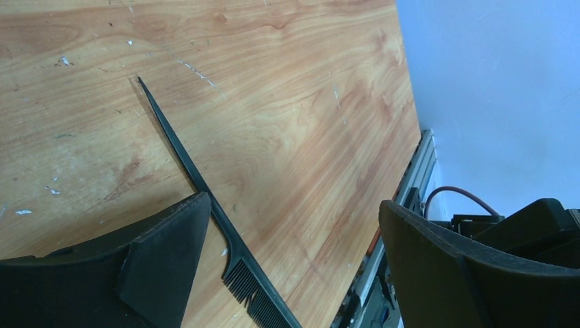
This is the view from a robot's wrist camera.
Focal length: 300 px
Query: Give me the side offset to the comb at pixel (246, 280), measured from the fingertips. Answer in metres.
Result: left 0.030
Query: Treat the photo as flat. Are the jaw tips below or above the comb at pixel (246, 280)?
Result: above
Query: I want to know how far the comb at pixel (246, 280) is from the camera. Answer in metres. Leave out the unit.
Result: 0.187
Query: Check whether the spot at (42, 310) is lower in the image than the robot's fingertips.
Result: yes
